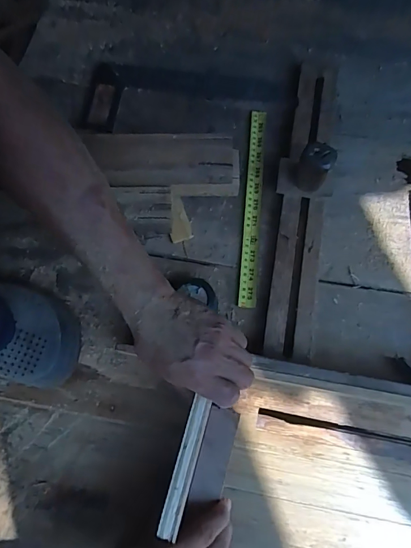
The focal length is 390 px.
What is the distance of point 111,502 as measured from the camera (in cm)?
42.7

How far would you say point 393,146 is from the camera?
1.880 ft

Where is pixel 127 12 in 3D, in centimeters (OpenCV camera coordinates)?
(-13.5, -45.2, 67.5)

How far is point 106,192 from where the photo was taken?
0.360 m

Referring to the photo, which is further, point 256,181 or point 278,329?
point 256,181

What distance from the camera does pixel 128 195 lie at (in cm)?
48.7

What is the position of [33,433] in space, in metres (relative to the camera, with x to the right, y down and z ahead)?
(-0.203, 0.188, 0.459)

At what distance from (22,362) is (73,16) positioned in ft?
2.020

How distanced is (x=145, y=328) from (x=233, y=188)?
231 millimetres

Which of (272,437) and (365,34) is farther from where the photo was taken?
(365,34)

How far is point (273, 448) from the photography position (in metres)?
0.451

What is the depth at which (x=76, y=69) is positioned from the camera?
0.642m

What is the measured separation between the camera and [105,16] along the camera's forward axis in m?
0.685

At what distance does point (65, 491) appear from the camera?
437 mm

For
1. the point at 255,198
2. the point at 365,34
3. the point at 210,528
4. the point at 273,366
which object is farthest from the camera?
the point at 365,34

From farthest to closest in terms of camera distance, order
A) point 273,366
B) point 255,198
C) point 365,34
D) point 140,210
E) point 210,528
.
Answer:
point 365,34, point 255,198, point 140,210, point 273,366, point 210,528

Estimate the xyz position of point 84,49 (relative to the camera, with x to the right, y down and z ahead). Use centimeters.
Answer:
(-20.5, -38.1, 66.1)

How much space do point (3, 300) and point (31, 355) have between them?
77 mm

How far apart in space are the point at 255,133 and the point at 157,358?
38.9 centimetres

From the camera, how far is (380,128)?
1.925 feet

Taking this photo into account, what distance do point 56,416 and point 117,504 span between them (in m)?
0.122

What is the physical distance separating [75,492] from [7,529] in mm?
81

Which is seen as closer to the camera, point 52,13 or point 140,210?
point 140,210
